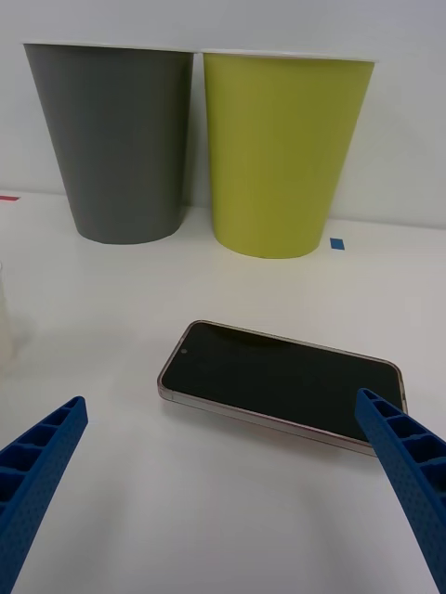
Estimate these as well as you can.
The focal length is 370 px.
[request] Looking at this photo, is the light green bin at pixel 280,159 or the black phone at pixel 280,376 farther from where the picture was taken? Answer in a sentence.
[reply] Comparing the black phone at pixel 280,376 and the light green bin at pixel 280,159, the more distant object is the light green bin.
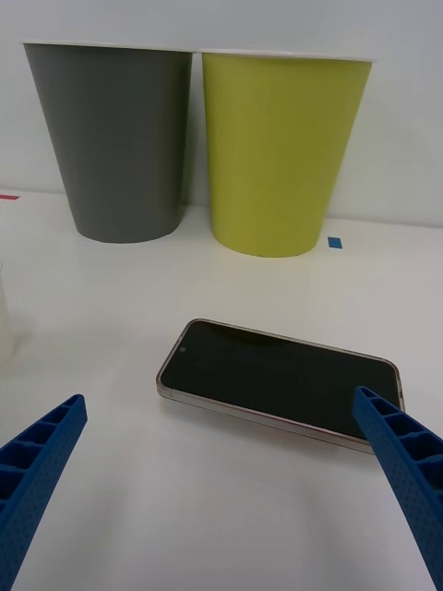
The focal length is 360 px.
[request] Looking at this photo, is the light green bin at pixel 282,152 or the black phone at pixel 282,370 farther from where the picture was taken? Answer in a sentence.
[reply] Comparing the black phone at pixel 282,370 and the light green bin at pixel 282,152, the more distant object is the light green bin.
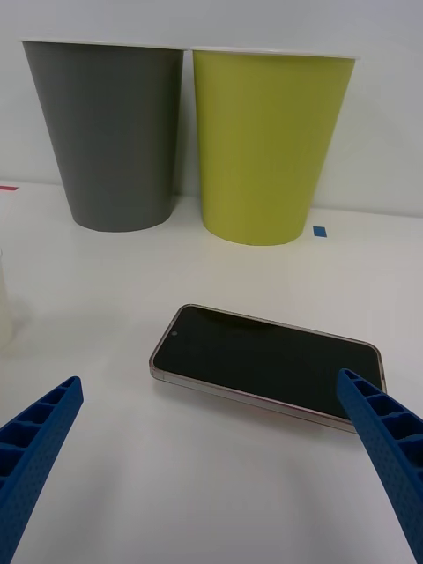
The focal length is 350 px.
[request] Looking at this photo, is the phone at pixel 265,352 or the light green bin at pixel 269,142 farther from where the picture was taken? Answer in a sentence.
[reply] Comparing the light green bin at pixel 269,142 and the phone at pixel 265,352, the more distant object is the light green bin.
